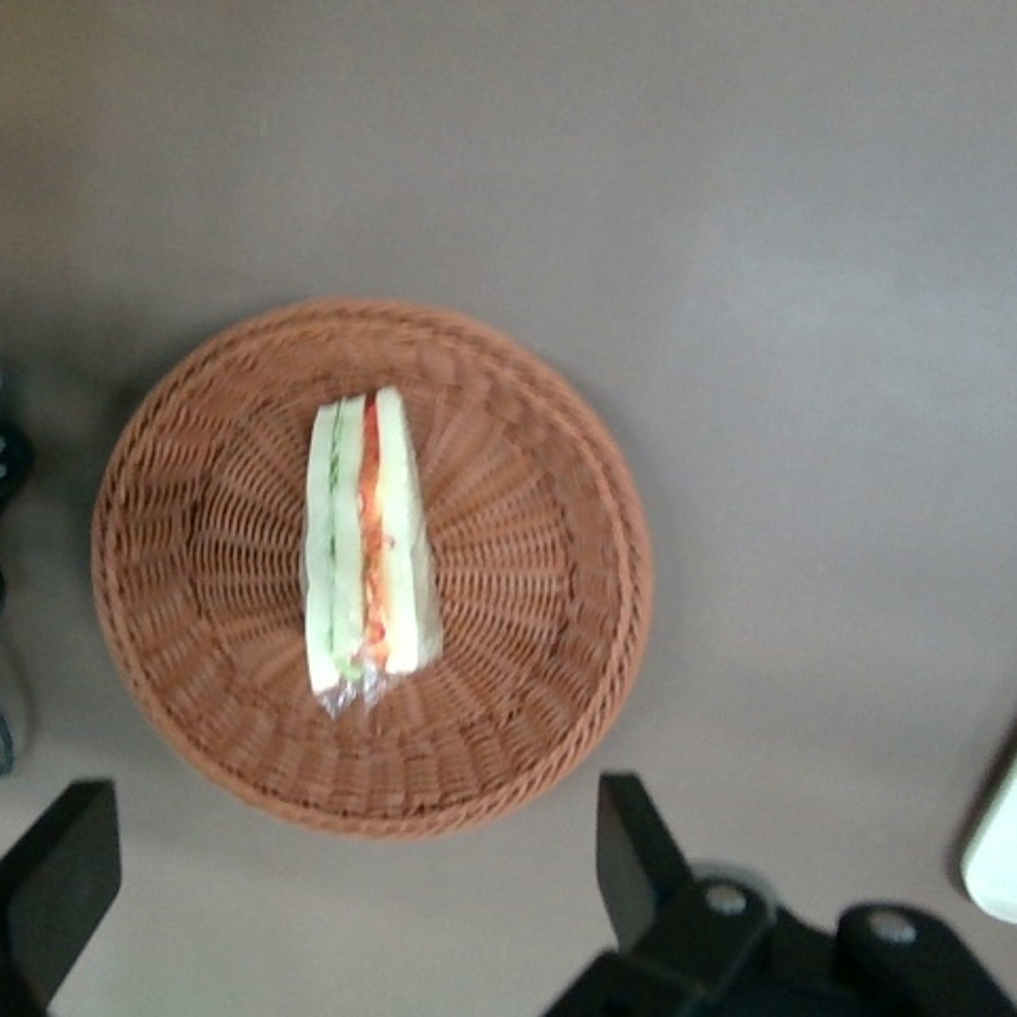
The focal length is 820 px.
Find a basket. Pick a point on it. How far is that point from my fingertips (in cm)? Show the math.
Where the fingertips would meet: pixel (402, 782), depth ≈ 16.3 cm
Basket: pixel (204, 636), depth ≈ 48.4 cm
Ahead = object depth - fingertip depth = 48.4 - 16.3 = 32.1 cm
Right of the fingertips ≈ -14.1 cm
Down from the fingertips ≈ 1.7 cm
Total distance = √(ahead² + right² + down²) = √(32.1² + (-14.1)² + 1.7²) = 35.1 cm
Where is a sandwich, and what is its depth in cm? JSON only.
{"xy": [369, 539], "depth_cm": 38.0}
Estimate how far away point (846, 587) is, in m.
0.463
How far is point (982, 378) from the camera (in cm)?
43.1
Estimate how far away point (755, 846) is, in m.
0.507
